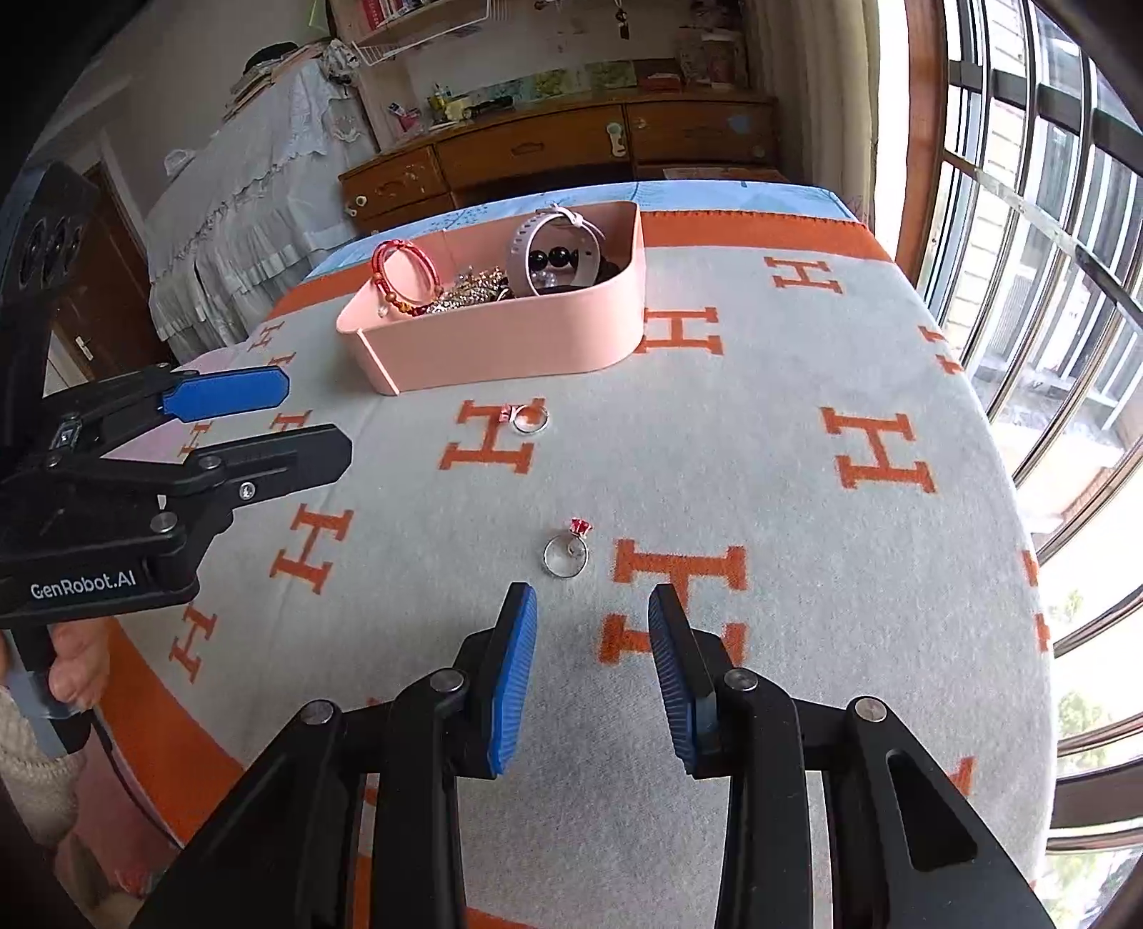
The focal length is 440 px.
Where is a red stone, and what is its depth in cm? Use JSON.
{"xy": [566, 554], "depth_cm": 16.0}
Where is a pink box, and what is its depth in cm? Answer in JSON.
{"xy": [500, 351], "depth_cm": 20.8}
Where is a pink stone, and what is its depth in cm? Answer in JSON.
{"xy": [531, 419], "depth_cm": 20.4}
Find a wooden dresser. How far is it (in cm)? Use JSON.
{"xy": [571, 151], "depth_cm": 82.4}
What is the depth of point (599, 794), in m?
0.111
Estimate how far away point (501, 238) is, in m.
0.275
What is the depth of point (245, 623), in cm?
16.6
